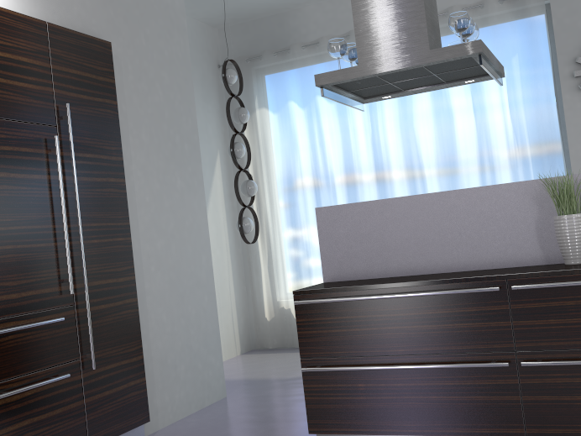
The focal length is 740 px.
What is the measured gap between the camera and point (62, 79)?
4.19 m

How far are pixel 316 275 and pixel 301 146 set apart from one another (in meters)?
1.33

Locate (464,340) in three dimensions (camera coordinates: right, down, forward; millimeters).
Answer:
(838, 591, 3648)

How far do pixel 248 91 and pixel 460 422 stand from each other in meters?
4.97

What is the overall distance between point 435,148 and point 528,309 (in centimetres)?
371

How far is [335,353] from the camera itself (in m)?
3.91

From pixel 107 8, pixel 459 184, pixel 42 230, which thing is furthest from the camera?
pixel 459 184

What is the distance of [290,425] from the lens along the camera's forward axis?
457 centimetres

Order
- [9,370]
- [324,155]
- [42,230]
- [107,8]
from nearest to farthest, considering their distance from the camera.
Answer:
[9,370]
[42,230]
[107,8]
[324,155]

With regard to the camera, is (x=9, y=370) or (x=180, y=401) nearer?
(x=9, y=370)

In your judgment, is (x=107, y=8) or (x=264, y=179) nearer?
(x=107, y=8)

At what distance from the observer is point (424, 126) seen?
23.5 ft

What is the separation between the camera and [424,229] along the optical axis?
165 inches

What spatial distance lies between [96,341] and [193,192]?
1.64 meters

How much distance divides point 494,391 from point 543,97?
3.86 metres

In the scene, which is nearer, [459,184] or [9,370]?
[9,370]

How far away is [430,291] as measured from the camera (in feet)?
12.2

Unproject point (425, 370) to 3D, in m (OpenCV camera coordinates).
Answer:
(0.66, 0.75, 3.72)

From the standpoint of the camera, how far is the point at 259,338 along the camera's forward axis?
7913mm

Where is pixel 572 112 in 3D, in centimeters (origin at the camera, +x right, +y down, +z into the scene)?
(243, -92, 658)

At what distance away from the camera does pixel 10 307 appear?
3632 millimetres

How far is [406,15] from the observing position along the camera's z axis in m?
4.28

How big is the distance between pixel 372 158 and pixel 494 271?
3.61 metres
